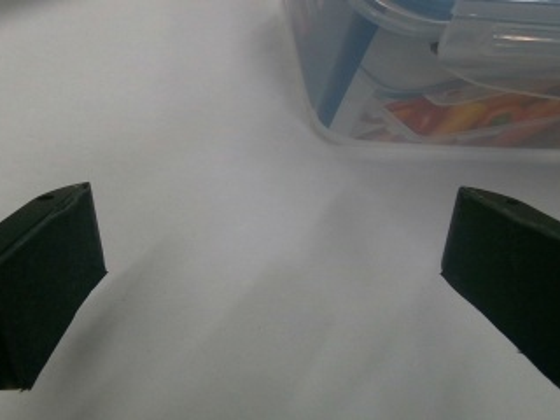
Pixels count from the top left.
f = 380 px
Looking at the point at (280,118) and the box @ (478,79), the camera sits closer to the box @ (478,79).
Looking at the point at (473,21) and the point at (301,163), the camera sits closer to the point at (473,21).
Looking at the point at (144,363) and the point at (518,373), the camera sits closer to the point at (144,363).
